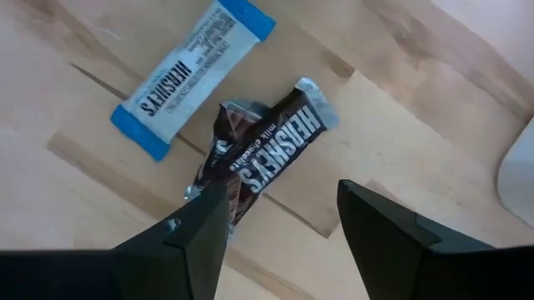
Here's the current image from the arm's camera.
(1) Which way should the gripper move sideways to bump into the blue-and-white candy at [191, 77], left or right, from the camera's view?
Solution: Left.
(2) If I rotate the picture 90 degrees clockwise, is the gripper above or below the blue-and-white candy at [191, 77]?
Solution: Below.
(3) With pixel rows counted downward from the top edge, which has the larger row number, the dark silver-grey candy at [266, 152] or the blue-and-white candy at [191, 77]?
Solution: The dark silver-grey candy.
